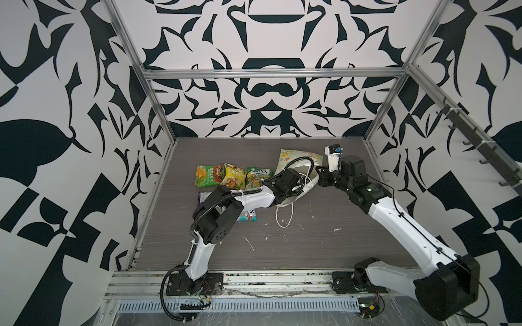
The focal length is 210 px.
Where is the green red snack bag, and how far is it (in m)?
(206, 176), 1.021 m
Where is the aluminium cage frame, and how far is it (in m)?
(492, 157), 0.558 m
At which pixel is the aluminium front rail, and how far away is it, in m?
(400, 284), 0.523 m
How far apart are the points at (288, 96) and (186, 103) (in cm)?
54.2
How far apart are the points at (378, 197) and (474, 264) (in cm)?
20.5
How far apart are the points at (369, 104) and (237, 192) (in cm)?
92.6
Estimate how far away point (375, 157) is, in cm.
120.7
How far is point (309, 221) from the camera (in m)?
0.913
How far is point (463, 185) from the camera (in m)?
0.689
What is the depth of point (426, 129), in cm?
84.0
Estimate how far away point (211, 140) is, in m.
1.260
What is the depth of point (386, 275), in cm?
57.1
